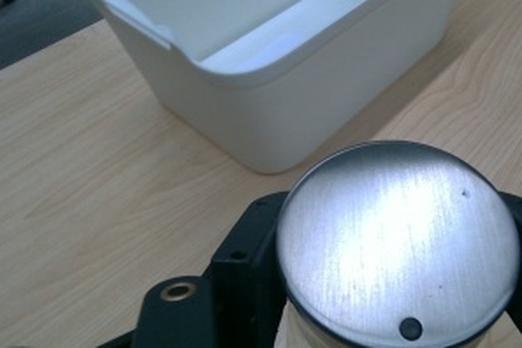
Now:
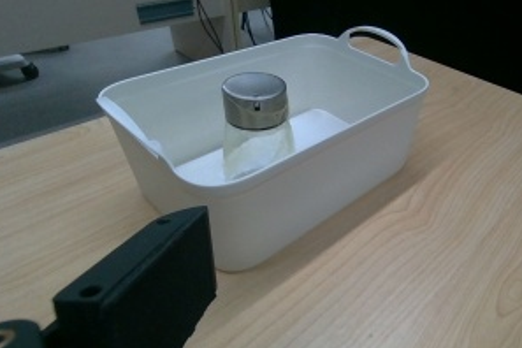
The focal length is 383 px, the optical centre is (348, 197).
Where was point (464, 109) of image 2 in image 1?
out of view
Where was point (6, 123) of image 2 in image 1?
[0, 56]
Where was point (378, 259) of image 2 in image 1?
[429, 143]
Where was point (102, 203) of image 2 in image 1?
[121, 117]
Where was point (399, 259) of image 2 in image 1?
[452, 141]
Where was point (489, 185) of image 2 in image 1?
out of view
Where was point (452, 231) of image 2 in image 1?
[507, 104]
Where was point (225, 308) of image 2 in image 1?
hidden
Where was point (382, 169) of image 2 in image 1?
[421, 42]
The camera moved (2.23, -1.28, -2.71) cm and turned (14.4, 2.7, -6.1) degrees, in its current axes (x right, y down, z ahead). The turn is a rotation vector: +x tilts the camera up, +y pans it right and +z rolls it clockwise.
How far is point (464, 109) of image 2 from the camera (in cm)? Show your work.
In image 1: out of view, so can't triangulate
Depth ~ 53.5 cm
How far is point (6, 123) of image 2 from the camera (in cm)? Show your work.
In image 1: (0, 56)
Lens distortion: small
With the camera's turn undone = (0, 56) rotated by (-14.4, -2.7, 6.1) degrees = (4, 119)
Shift in y = 119 - 123 = -4 px, too small to triangulate
Depth ~ 150.1 cm
